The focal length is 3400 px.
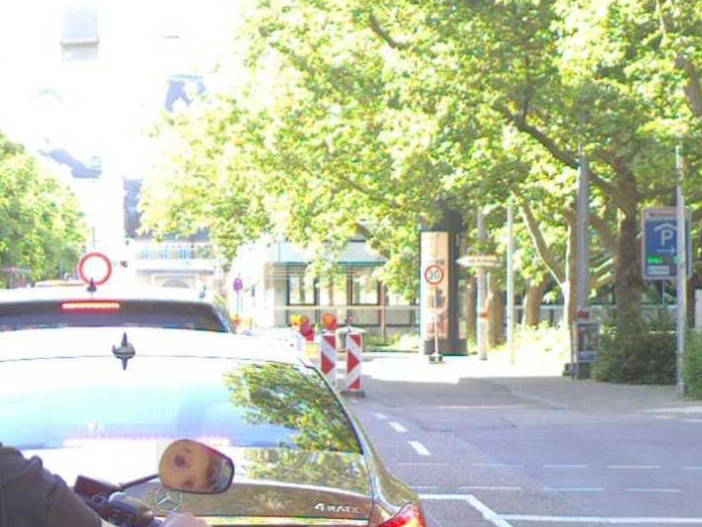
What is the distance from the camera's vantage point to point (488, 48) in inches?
2759

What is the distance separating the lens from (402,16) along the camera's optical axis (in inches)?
3014

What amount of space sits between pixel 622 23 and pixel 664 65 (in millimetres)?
2996

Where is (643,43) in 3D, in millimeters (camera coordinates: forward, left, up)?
(59656, -5098, 3810)

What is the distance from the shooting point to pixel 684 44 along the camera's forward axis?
57749mm

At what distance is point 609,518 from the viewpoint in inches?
986

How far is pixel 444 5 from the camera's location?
253 feet

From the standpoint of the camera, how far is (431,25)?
72.4 metres

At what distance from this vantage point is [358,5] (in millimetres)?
76655

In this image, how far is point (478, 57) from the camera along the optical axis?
70.6 m

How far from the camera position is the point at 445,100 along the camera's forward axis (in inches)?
2973

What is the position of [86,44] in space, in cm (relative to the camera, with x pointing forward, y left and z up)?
(5185, 402, 331)

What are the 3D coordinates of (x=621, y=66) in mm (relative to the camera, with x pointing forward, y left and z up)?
(59433, -4678, 3398)
